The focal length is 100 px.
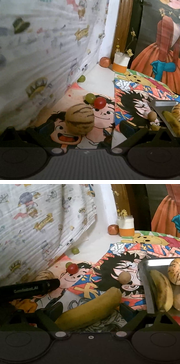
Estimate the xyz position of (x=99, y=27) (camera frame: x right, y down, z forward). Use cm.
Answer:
(3.3, -21.6, 30.6)

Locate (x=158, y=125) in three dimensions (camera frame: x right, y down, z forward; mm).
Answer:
(184, 90, 216)

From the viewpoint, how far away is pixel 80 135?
0.17 metres

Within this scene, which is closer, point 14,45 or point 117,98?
point 14,45

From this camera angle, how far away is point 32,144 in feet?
0.19

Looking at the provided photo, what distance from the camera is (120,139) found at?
16.2cm

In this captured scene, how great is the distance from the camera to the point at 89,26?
20.6cm

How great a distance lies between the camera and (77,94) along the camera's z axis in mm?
264

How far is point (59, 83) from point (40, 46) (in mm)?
82

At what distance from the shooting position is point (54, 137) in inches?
5.80

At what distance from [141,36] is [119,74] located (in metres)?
0.45

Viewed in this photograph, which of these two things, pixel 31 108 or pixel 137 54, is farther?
pixel 137 54

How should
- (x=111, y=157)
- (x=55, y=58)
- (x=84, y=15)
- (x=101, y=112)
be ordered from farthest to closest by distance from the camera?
(x=101, y=112)
(x=84, y=15)
(x=55, y=58)
(x=111, y=157)

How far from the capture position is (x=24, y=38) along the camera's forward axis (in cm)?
6.8

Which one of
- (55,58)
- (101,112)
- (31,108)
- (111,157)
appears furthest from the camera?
(101,112)

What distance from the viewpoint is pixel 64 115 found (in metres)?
0.20

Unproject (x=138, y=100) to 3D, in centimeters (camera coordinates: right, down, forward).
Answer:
(15.7, 3.3, 30.8)

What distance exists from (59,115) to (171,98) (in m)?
0.43

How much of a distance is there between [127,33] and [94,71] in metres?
0.33

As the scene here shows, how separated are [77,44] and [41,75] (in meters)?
0.10

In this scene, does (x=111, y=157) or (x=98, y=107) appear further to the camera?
(x=98, y=107)

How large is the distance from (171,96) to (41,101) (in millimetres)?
476

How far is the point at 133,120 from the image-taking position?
0.22m
